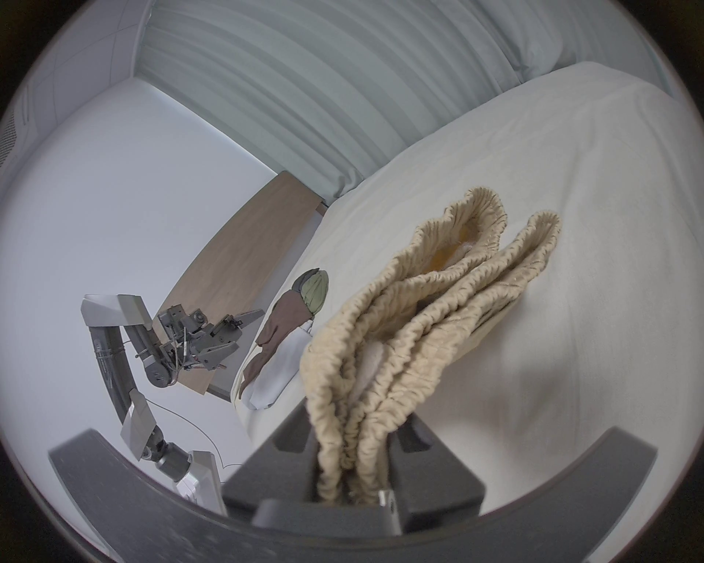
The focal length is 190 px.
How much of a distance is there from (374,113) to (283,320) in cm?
115.4

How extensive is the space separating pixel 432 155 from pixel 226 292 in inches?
44.78

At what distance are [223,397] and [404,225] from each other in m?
1.088

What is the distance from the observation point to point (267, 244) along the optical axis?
109.4 centimetres

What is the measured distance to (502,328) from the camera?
0.175m

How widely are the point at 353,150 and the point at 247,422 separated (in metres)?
1.464

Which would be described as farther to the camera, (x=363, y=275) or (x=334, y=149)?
(x=334, y=149)

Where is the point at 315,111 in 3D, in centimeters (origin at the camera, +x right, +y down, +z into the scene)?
(-21.8, -103.3, 90.2)

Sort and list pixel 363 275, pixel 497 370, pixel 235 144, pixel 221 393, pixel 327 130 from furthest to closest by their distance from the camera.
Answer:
pixel 235 144 > pixel 327 130 > pixel 221 393 > pixel 363 275 > pixel 497 370

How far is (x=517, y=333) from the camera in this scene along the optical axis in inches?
6.23

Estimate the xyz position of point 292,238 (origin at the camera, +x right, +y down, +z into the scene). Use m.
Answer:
(-0.390, -0.287, 1.209)

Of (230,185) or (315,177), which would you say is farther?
(315,177)

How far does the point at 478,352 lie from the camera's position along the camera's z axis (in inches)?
7.22

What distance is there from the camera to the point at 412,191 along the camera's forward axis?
54.3cm

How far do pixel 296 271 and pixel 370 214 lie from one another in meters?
0.508

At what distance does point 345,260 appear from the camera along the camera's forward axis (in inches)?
23.89

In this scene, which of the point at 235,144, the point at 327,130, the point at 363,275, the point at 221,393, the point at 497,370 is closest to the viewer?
the point at 497,370

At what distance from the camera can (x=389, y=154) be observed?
1.021 m

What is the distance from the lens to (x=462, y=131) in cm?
55.2

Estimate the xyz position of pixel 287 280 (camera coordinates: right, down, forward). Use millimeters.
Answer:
(-343, -5, 994)

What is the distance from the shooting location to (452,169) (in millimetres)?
447

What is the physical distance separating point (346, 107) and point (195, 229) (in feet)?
3.628

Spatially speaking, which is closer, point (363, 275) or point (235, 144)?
point (363, 275)
